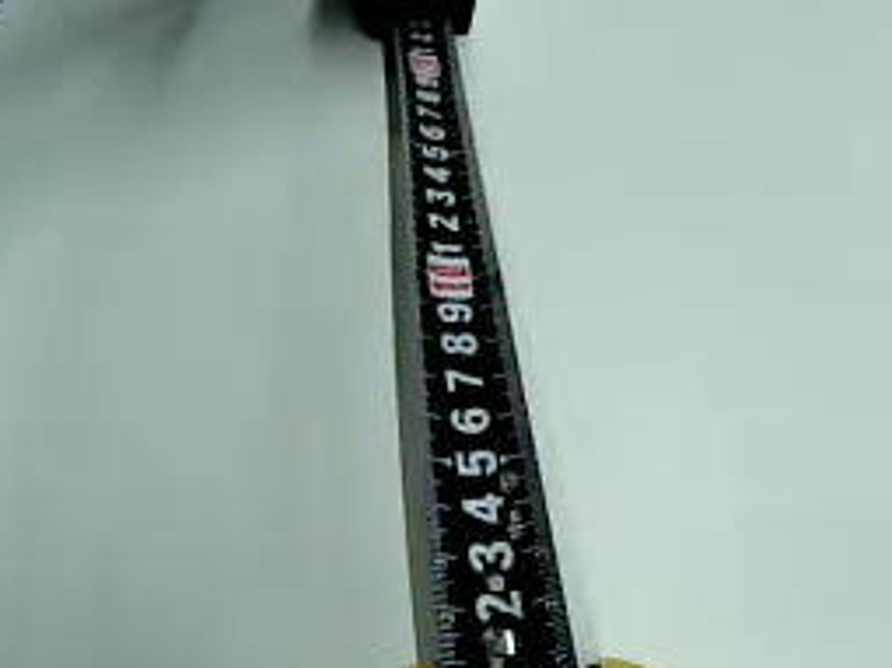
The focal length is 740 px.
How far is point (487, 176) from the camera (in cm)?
21.6
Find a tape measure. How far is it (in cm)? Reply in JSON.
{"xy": [498, 645], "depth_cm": 11.3}
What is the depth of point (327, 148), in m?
0.223
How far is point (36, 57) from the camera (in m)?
0.267
